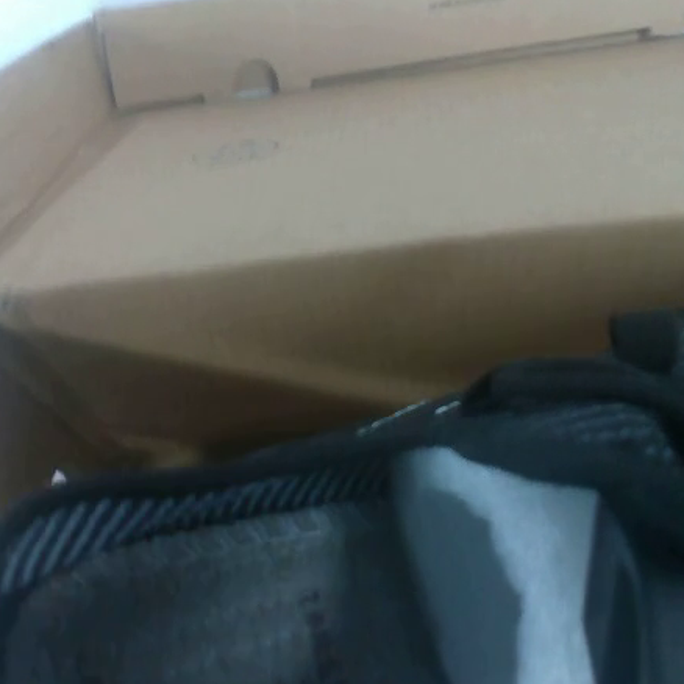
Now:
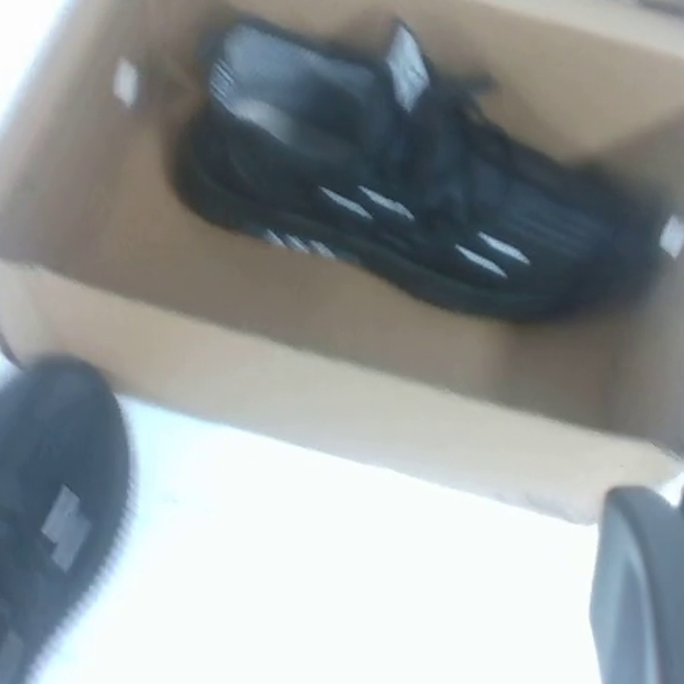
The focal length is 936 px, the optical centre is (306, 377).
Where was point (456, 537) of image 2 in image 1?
out of view
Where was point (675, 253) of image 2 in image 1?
out of view
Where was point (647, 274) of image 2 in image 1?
out of view
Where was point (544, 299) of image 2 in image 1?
out of view
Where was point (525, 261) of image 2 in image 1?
out of view
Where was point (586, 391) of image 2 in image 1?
out of view
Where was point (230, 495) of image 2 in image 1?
out of view
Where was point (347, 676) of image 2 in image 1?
out of view
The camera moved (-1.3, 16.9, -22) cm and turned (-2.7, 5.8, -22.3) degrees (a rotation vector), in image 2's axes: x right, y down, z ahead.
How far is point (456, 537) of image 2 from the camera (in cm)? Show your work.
Same point in image 1: out of view, so can't triangulate
Depth ≈ 46.9 cm
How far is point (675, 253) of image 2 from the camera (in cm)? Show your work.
Same point in image 1: out of view, so can't triangulate
Depth ≈ 46.2 cm
